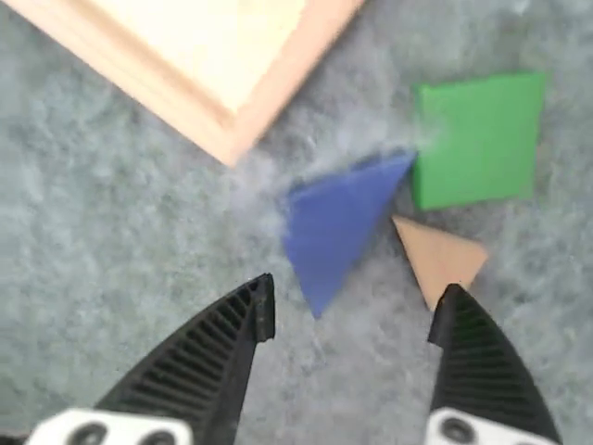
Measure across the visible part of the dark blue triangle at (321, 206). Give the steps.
Actual size ≈ 2.9 cm
Edges: (293, 188), (369, 238)
Apparent size = √((369 - 293)² + (238 - 188)²) = 91 px
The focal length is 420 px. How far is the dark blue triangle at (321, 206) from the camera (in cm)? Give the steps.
Distance = focal length × actual size / apparent size = 420 × 2.9 / 91 = 13.4 cm
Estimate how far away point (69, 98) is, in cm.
12.5
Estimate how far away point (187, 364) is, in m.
0.09
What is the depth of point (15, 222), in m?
0.14
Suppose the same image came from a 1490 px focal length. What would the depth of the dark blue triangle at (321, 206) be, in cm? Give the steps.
Distance = focal length × actual size / apparent size = 1490 × 2.9 / 91 = 47.5 cm
